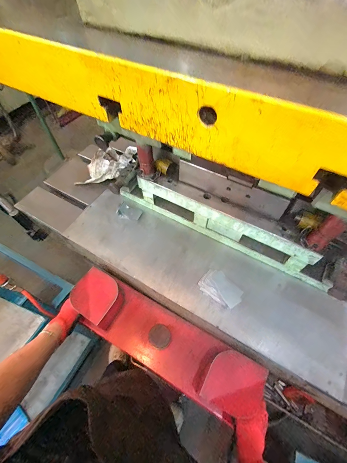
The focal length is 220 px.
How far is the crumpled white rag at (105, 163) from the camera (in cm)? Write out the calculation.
Edge pixels: (75, 185), (136, 148)
Real size ≈ 26.5 cm
Apparent size = √((136 − 75)² + (185 − 148)²) = 71 px
Depth = focal length × real size / apparent size = 220 × 26.5 / 71 = 82.1 cm
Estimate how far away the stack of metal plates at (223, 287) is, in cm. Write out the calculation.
Edge pixels: (204, 274), (237, 305)
Real size ≈ 11.6 cm
Apparent size = √((237 − 204)² + (305 − 274)²) = 45 px
Depth = focal length × real size / apparent size = 220 × 11.6 / 45 = 56.7 cm
